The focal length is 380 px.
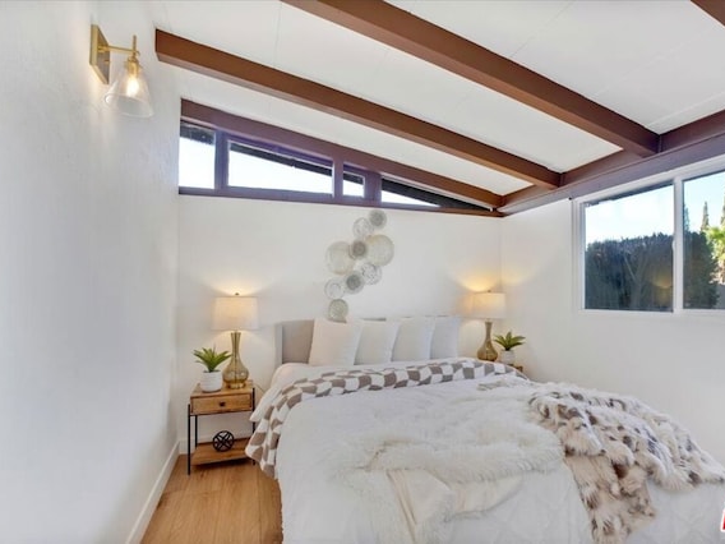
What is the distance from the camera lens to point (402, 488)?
1.29 meters

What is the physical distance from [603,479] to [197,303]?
3.05 m

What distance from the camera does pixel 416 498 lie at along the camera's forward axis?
125 cm

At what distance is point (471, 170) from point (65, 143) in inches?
133

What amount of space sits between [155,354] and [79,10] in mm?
1869

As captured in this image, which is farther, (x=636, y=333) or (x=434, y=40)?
(x=636, y=333)

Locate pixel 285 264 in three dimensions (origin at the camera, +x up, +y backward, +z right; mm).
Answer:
(66, -3558, -714)

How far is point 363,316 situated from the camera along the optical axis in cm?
373

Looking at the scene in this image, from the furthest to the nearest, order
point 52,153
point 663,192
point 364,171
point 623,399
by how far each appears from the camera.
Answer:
point 364,171, point 663,192, point 623,399, point 52,153

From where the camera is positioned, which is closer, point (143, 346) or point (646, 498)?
point (646, 498)

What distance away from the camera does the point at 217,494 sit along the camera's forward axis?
2.50m

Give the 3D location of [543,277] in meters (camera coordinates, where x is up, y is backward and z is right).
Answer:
(-0.06, -3.73, 1.80)

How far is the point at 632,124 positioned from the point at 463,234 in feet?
6.35

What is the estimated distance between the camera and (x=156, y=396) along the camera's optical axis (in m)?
2.52

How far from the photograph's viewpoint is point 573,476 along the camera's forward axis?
1409 millimetres

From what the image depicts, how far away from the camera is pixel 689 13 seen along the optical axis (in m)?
1.60

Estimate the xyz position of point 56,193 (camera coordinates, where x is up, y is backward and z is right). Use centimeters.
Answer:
(23, -116, -91)

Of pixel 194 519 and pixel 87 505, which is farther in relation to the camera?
pixel 194 519

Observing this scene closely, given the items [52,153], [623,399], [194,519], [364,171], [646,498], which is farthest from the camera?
[364,171]

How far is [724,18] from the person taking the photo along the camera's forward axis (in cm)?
143

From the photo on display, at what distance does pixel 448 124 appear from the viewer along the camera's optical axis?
2947 mm

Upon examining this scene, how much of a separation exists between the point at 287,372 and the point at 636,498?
7.23 feet

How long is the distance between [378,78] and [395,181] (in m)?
1.58
